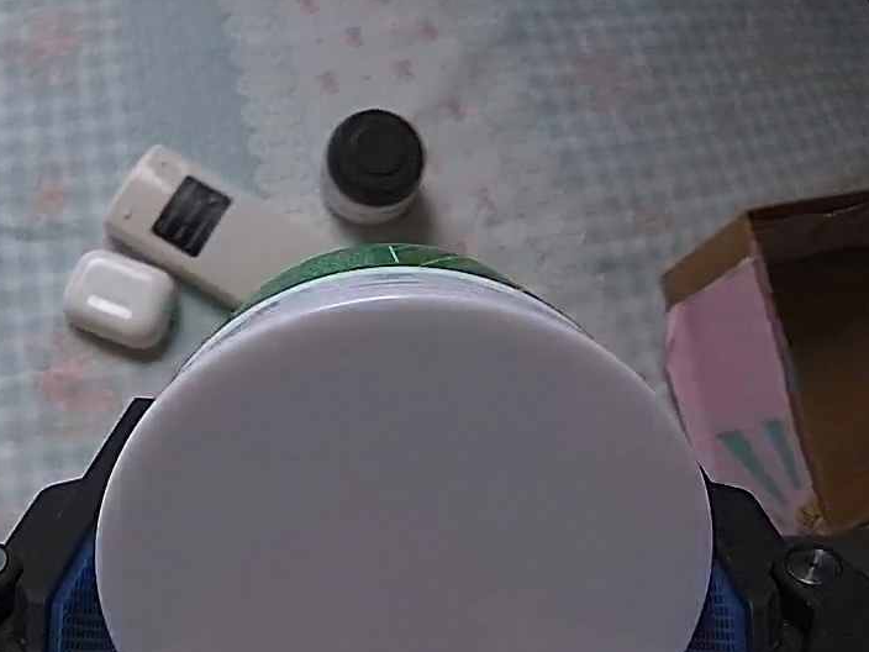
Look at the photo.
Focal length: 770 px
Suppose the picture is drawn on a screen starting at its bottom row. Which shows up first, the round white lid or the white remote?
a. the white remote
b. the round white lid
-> b
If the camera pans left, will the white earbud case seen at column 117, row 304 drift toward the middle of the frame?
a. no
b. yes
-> b
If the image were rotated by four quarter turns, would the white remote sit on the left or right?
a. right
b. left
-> b
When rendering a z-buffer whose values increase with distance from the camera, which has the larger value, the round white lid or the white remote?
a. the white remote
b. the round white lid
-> a
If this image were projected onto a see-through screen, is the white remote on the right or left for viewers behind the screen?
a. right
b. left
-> a
